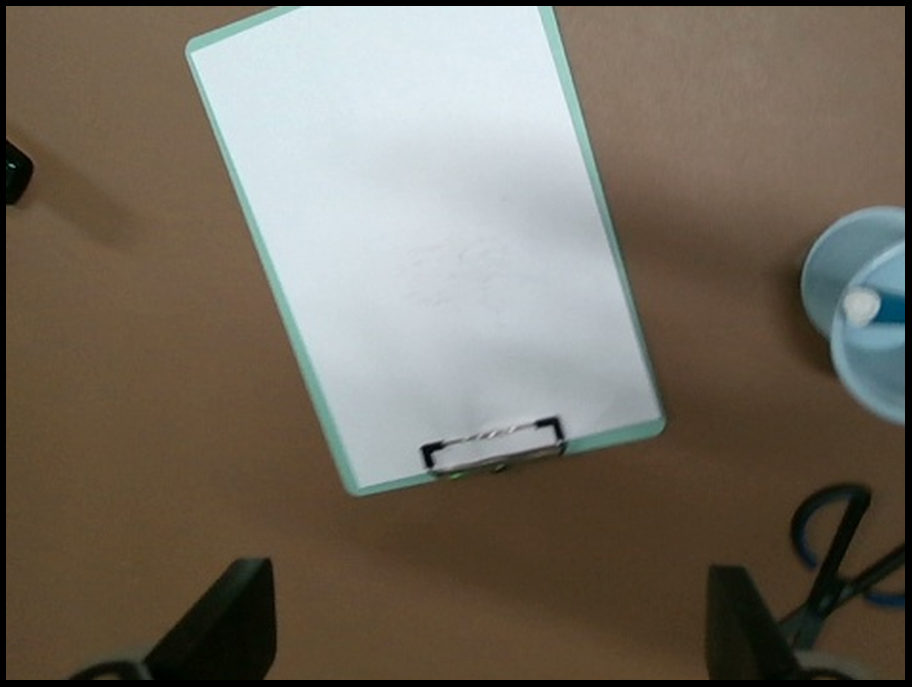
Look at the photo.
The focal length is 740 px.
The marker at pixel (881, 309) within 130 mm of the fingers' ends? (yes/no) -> no
